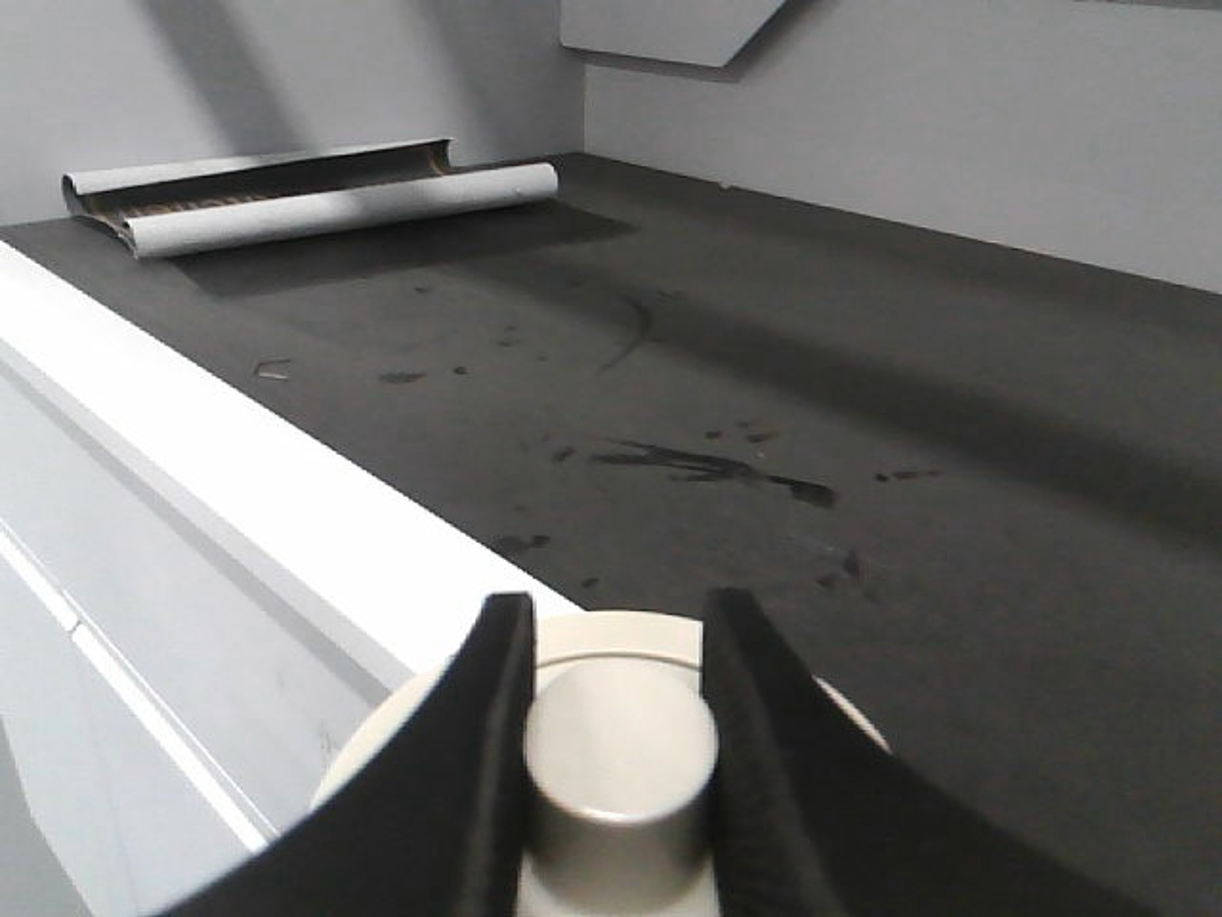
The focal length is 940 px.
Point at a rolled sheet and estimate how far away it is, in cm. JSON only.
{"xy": [327, 201], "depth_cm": 82.8}
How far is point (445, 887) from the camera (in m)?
0.06
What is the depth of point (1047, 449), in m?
0.53
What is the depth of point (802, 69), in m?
1.03
